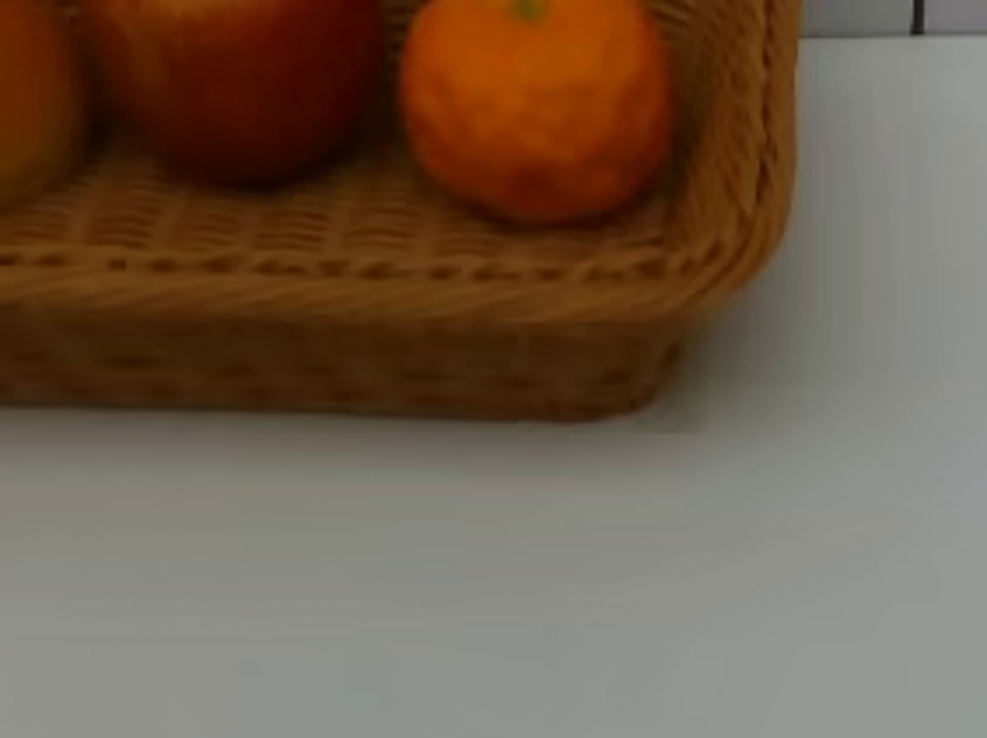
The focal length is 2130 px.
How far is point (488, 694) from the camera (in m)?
0.502
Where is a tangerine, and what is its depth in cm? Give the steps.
Position in the image: (533, 75)
Edge pixels: (403, 119), (668, 66)
Apparent size = sqrt((668 - 403)^2 + (119 - 66)^2) = 270 px
True size: about 7.4 cm
Distance from the camera = focal length * true size / apparent size = 2130 * 7.4 / 270 = 58.4 cm
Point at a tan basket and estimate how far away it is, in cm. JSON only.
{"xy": [348, 288], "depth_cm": 50.2}
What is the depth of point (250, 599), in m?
0.521
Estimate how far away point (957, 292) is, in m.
0.602
